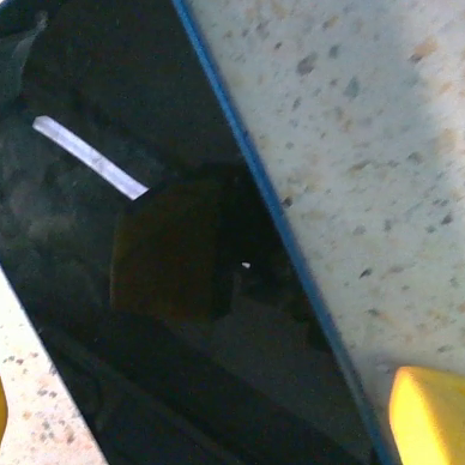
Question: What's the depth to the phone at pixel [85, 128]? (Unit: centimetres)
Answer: ~10.9 centimetres

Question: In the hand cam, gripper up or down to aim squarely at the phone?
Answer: Up

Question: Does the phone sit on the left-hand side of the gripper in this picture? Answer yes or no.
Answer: Yes

